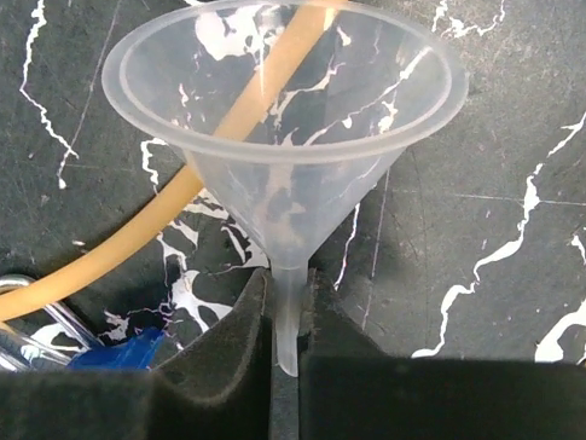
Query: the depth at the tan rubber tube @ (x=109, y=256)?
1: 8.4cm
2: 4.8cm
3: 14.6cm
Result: 3
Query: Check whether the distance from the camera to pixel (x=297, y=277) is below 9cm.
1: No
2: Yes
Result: 1
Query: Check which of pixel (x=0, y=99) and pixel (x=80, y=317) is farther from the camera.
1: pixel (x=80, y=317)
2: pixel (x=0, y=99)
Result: 1
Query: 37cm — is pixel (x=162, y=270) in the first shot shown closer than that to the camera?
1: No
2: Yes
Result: 2
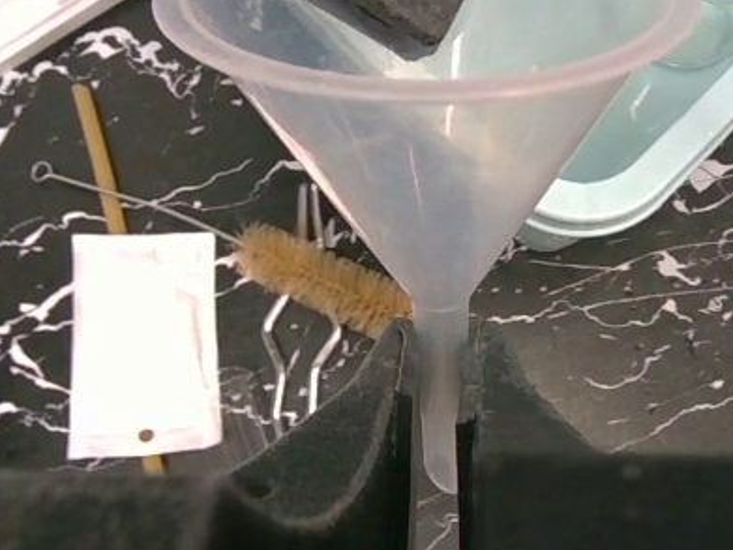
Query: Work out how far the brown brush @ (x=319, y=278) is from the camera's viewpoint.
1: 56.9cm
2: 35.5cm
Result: 2
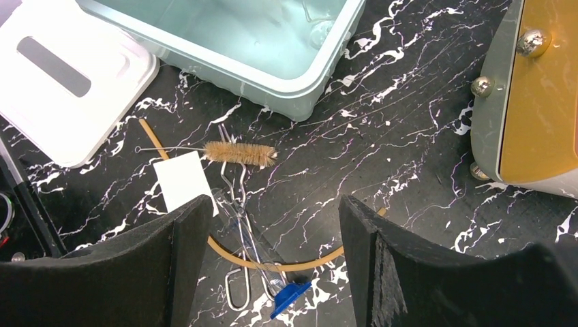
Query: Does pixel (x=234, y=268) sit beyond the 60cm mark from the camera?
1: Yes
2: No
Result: 2
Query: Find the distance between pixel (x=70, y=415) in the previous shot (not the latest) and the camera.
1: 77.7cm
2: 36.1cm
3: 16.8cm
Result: 2
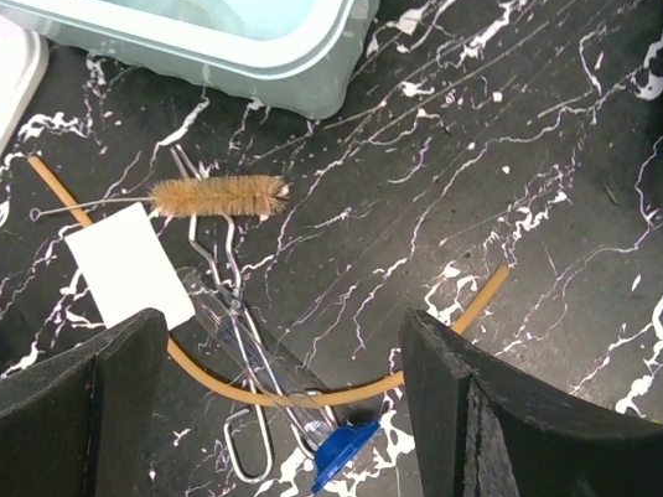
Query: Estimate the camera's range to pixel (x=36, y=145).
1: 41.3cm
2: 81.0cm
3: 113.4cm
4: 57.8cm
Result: 1
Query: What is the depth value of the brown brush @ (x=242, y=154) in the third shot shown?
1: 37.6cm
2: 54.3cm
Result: 1
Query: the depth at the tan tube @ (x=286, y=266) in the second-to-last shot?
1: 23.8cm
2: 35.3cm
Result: 2
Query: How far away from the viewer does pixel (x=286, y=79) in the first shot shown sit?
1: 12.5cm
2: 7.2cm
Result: 1
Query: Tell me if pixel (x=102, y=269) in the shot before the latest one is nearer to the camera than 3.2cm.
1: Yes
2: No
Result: 2
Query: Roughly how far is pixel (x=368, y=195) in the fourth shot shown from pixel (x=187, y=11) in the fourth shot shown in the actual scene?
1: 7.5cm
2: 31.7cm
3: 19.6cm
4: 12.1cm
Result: 3
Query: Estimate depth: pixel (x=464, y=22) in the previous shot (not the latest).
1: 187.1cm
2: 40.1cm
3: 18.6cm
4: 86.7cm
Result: 2
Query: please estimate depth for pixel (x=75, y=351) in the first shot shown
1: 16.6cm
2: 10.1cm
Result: 1
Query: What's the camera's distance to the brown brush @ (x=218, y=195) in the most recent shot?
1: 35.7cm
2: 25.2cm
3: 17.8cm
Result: 1
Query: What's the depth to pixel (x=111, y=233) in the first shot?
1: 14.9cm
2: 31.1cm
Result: 1
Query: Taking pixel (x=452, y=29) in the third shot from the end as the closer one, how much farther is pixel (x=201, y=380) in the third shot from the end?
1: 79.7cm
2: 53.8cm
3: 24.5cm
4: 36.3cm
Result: 3
